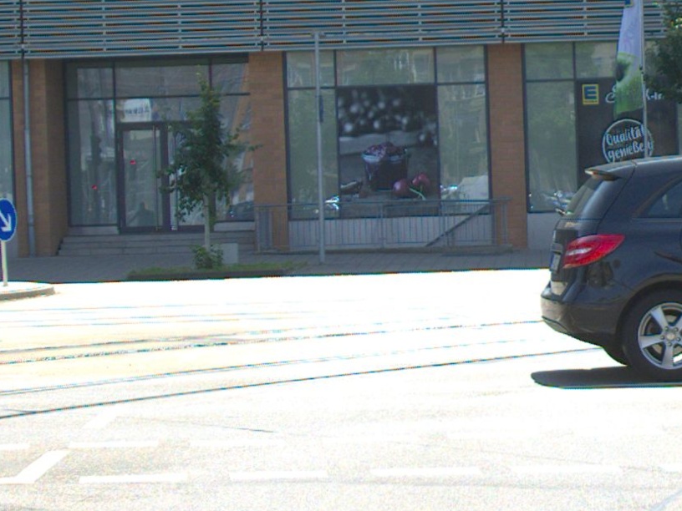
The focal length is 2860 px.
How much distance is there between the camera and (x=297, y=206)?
64508mm

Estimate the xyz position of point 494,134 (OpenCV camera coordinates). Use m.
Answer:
(3.44, -2.69, 64.12)

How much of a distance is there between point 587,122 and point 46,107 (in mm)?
12183

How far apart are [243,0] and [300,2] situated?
127 cm

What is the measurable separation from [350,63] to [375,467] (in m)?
50.2

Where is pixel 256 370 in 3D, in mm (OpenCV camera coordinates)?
(-654, 877, 22143)

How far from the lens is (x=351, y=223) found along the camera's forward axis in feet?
187

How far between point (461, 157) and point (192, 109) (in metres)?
6.78

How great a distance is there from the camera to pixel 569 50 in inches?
2518

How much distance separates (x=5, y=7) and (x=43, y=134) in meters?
2.97

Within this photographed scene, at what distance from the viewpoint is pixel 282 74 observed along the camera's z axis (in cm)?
6446

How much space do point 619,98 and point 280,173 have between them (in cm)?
778

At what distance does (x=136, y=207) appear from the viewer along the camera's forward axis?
6702 centimetres

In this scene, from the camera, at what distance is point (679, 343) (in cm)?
1906

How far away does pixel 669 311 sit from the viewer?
19069 millimetres

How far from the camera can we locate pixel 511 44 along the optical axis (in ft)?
210

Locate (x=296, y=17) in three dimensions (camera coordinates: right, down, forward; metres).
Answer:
(-0.99, -5.27, 63.90)

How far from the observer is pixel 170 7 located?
64.1 meters
